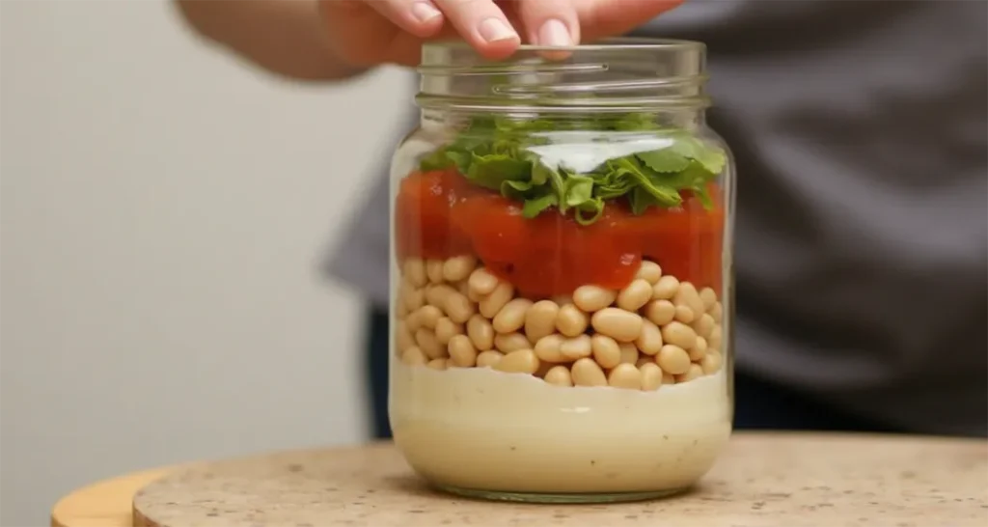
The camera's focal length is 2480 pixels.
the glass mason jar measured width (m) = 0.10
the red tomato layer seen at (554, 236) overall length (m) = 0.10
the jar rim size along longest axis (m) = 0.09
